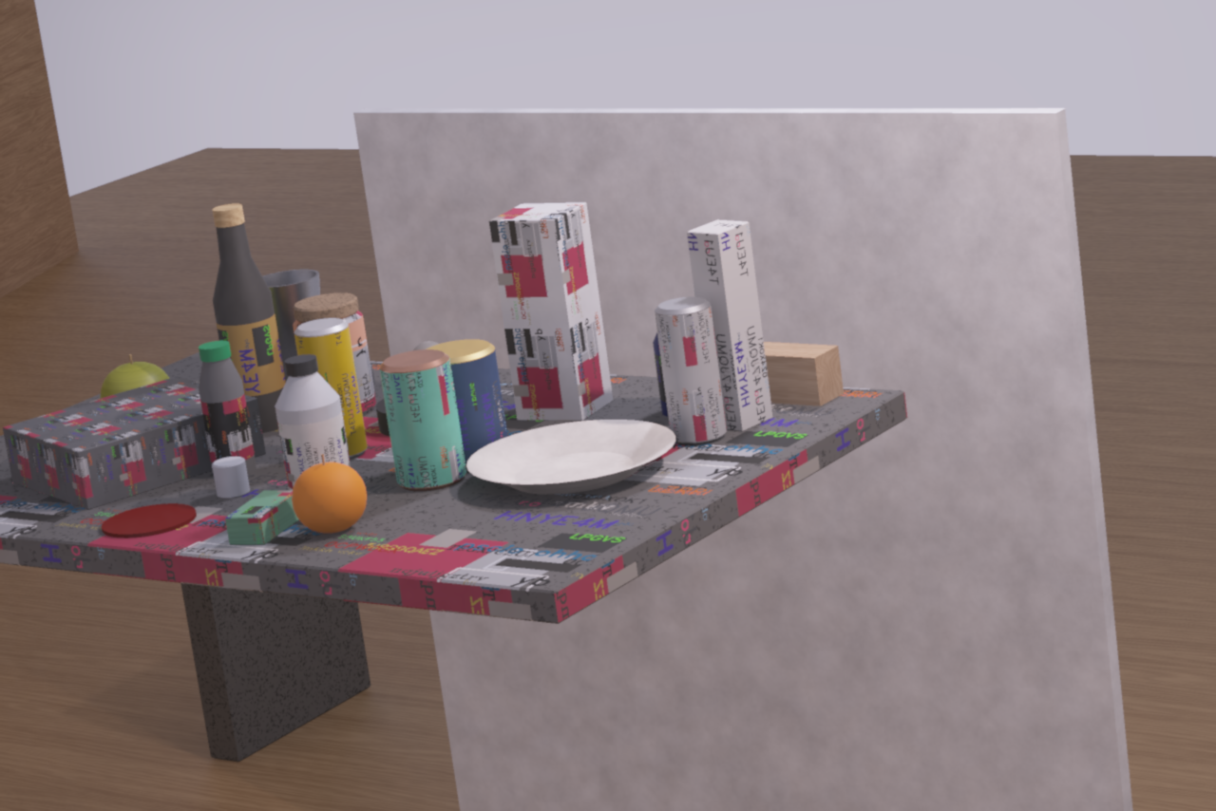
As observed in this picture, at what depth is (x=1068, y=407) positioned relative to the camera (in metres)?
3.606

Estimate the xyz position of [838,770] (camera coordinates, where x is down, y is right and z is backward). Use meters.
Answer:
(0.422, 0.266, -3.928)

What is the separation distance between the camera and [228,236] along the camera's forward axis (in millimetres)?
3426

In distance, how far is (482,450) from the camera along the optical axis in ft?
10.542

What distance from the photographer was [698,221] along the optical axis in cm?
381.2

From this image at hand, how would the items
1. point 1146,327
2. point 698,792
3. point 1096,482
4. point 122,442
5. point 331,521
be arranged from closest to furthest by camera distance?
point 331,521
point 122,442
point 1096,482
point 698,792
point 1146,327

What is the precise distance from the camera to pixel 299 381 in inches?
124.68

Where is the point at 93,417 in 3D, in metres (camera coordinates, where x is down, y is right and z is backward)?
(0.012, -0.512, -3.380)

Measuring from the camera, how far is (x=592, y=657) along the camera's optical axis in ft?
13.428

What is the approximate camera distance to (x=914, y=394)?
3.714 meters

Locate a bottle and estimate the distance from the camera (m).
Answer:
(224,405), 3.300 m

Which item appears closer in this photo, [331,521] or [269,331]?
[331,521]

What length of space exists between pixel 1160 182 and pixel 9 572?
2.994m

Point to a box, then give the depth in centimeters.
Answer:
(261,518), 308.4 centimeters

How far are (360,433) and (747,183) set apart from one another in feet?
2.120

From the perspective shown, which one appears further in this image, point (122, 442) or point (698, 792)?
point (698, 792)

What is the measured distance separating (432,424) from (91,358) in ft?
14.279

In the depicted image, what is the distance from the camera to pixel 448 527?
10.064 ft

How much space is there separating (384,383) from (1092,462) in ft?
2.791
